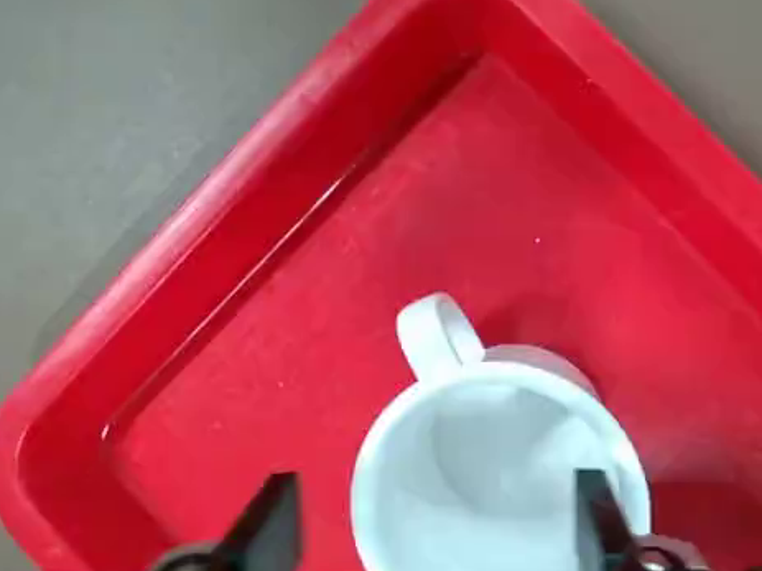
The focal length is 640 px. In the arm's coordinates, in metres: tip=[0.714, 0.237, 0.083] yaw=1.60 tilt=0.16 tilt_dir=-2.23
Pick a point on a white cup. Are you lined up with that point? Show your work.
White cup: at (499, 501)
Where the gripper would land: (469, 432)
Gap right in the image ≈ 0.009 m
Gap up in the image ≈ -0.020 m
Image right, in the arm's axes = (cos(yaw), sin(yaw)) = (cos(1.60), sin(1.60)) = (-0.029, 1.000)
Image up, in the arm's axes = (-sin(yaw), cos(yaw)) = (-1.000, -0.029)
Move = gap right × image right + gap up × image up = 0.009 × (-0.029, 1.000) + (-0.020) × (-1.000, -0.029) = (0.020, 0.010) m
New position = tip + move = (0.714, 0.237) + (0.020, 0.010) = (0.734, 0.247) m
Distance to move = √(0.020² + 0.010²) = 0.022 m
Lined up (within 0.02 m)? 0.022 ≥ 0.02, so no
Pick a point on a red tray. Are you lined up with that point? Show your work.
Red tray: at (246, 297)
Where the gripper would land: (469, 432)
Gap right in the image ≈ -0.088 m
Gap up in the image ≈ 0.043 m
Image right, in the arm's axes = (cos(yaw), sin(yaw)) = (cos(1.60), sin(1.60)) = (-0.029, 1.000)
Image up, in the arm's axes = (-sin(yaw), cos(yaw)) = (-1.000, -0.029)
Move = gap right × image right + gap up × image up = -0.088 × (-0.029, 1.000) + 0.043 × (-1.000, -0.029) = (-0.040, -0.089) m
New position = tip + move = (0.714, 0.237) + (-0.040, -0.089) = (0.674, 0.148) m
Distance to move = √((-0.040)² + (-0.089)²) = 0.098 m
Lined up (within 0.02 m)? 0.098 ≥ 0.02, so no
